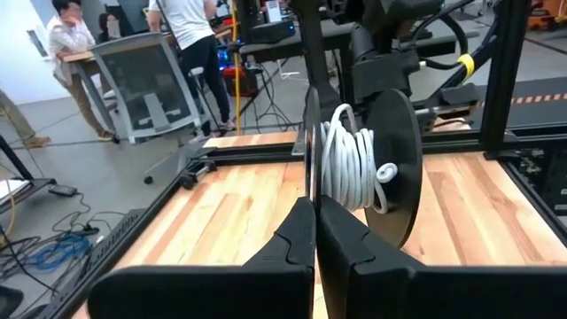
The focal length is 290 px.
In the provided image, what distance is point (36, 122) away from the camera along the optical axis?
164.62 inches

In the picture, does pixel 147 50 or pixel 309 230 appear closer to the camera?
pixel 309 230

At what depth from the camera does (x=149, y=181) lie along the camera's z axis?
7.990ft

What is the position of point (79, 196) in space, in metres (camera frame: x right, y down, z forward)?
(-1.769, 0.292, 2.435)

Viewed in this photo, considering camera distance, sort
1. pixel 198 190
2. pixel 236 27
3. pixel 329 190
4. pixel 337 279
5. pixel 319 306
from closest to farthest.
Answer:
pixel 337 279 < pixel 329 190 < pixel 319 306 < pixel 198 190 < pixel 236 27

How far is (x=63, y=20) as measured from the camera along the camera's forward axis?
9.114 feet

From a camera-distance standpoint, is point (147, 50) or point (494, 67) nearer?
point (494, 67)

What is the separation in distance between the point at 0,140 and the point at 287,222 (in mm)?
3345

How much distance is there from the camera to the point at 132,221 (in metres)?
0.634

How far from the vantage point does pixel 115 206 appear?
7.193 feet

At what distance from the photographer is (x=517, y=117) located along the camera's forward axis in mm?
2152

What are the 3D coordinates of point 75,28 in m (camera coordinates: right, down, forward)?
(-2.076, -1.319, 2.804)

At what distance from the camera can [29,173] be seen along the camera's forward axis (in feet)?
8.434

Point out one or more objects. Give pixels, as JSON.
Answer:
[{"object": "black two-disc spool", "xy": [398, 142]}]

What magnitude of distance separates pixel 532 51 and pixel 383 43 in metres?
4.432

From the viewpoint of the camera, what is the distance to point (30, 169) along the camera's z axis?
2899mm

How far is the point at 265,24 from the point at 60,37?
284.2 centimetres

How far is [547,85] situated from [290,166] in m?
3.035
